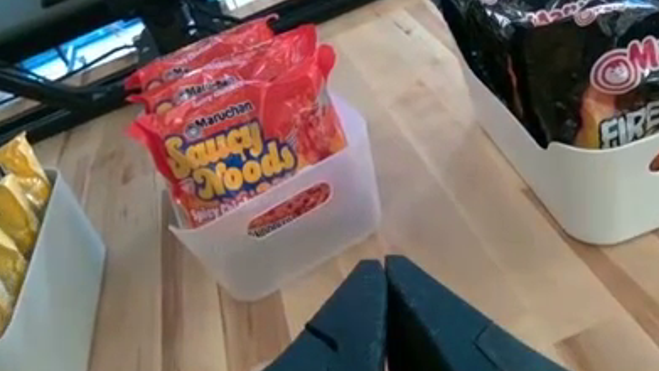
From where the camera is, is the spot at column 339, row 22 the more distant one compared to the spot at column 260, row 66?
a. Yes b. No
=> a
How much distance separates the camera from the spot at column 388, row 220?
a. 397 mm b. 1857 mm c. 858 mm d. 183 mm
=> a
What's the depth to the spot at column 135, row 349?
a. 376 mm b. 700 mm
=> a
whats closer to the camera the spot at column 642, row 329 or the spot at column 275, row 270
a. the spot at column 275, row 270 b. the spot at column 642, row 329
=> b
